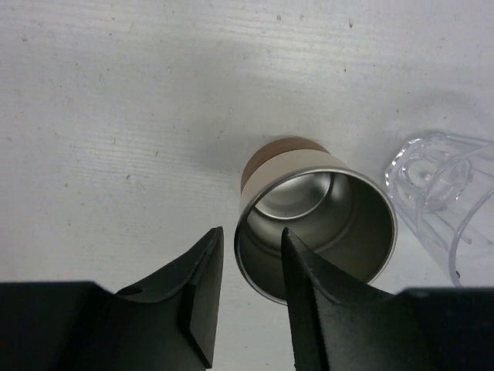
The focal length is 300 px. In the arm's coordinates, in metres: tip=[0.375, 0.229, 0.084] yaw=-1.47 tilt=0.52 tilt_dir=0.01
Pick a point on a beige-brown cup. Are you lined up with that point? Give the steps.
Beige-brown cup: at (296, 187)
Going straight down, the gripper lands at: (247, 186)
Offset right in the picture ~ 0.036 m
Offset up in the picture ~ -0.007 m
Picture right, in the arm's axes = (cos(yaw), sin(yaw)) = (cos(-1.47), sin(-1.47)) = (0.101, -0.995)
Picture up, in the arm's axes = (-sin(yaw), cos(yaw)) = (0.995, 0.101)
Move = offset right * picture right + offset up * picture up = 0.036 * (0.101, -0.995) + (-0.007) * (0.995, 0.101) = (-0.003, -0.037) m
Target = tip + move = (0.375, 0.229) + (-0.003, -0.037) = (0.372, 0.192) m
Length of the move = sqrt((-0.003)**2 + (-0.037)**2) = 0.037 m
Lined up (within 0.02 m)? 0.037 >= 0.02, so no
